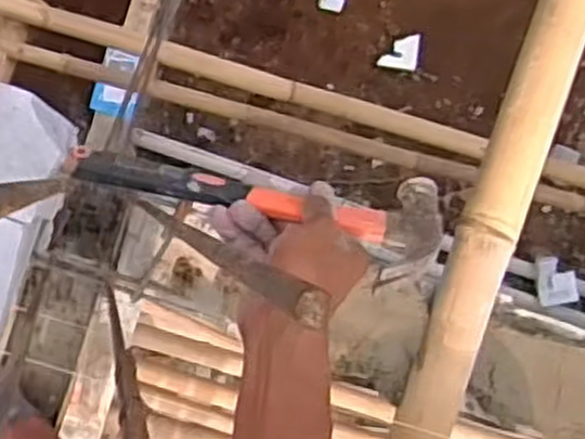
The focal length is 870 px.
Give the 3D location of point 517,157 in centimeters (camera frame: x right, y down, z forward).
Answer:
(24.4, -6.7, 97.5)

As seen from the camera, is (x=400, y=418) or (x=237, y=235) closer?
(x=237, y=235)

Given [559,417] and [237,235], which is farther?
[559,417]

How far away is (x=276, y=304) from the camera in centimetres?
54.1

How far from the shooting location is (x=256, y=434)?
508mm

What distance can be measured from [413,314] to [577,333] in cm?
22.1

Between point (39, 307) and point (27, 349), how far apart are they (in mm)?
68

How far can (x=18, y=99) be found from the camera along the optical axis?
496mm

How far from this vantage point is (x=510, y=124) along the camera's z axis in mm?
986

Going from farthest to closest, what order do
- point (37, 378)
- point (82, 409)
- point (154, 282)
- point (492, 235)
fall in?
point (82, 409) > point (37, 378) > point (154, 282) > point (492, 235)

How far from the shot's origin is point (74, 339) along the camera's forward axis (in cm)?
136.0

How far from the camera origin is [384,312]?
985 mm

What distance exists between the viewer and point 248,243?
62.5cm

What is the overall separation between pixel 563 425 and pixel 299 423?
0.633 metres

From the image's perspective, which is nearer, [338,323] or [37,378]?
[338,323]

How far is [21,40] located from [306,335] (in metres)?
2.024

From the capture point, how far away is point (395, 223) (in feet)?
2.142

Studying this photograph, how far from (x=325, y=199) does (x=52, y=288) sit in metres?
0.835

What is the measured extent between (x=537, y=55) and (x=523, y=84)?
1.30 inches

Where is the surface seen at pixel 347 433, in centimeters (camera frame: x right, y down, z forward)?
(6.4, 25.0, 101.8)

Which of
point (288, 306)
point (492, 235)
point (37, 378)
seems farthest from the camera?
point (37, 378)

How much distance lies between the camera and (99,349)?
2.386 metres

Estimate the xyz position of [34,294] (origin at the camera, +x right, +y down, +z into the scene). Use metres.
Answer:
(-0.403, 0.117, 1.325)
